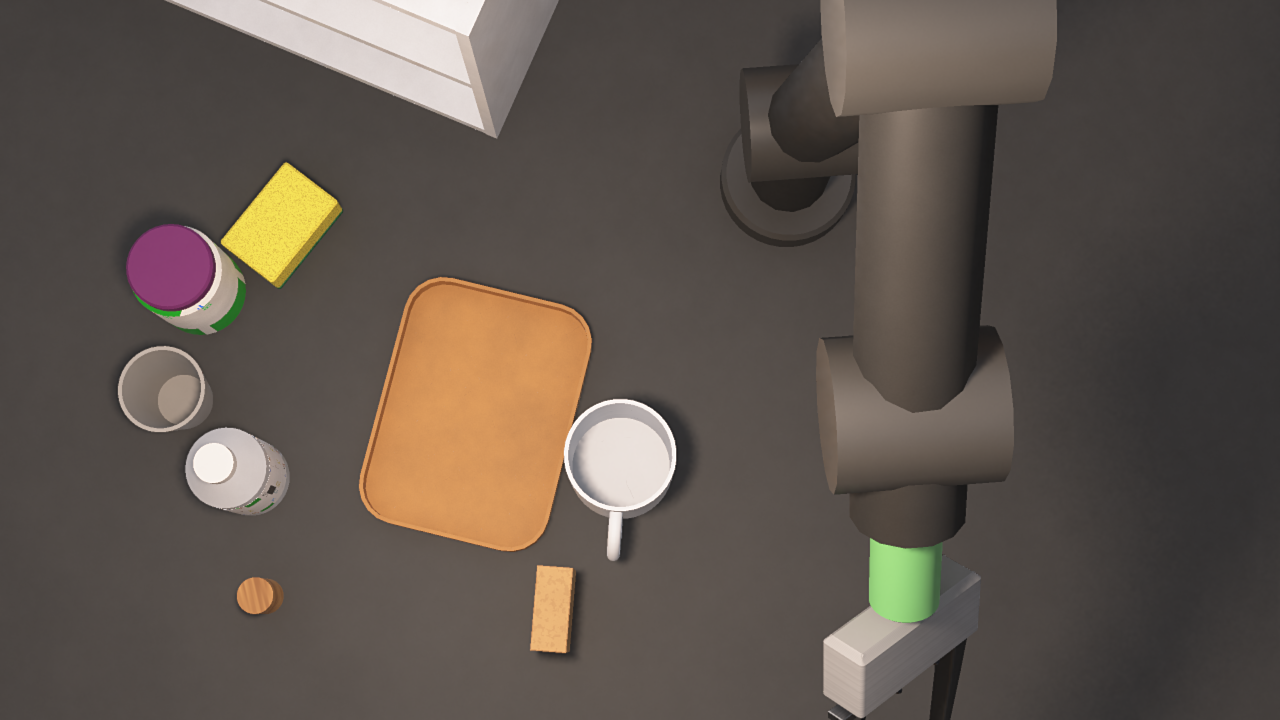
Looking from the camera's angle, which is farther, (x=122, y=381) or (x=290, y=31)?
(x=290, y=31)

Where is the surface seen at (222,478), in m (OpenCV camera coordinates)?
(-0.313, 0.089, 1.386)

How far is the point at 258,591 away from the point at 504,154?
0.42m

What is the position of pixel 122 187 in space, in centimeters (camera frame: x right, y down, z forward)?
(-43.7, -14.6, 156.3)

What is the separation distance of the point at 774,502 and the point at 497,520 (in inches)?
9.00

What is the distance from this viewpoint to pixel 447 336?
5.062ft

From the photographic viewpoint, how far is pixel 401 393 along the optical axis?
5.039 feet

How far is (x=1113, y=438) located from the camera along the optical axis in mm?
1536

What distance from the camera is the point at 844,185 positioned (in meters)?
1.53

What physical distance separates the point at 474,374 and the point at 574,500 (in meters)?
0.13

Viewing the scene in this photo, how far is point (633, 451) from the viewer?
60.19 inches

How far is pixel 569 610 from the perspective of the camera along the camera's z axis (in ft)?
4.71

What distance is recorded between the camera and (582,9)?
62.46 inches

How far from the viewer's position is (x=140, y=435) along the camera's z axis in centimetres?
153.3

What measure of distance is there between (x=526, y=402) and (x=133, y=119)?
41.4 cm

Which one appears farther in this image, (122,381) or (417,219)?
(417,219)
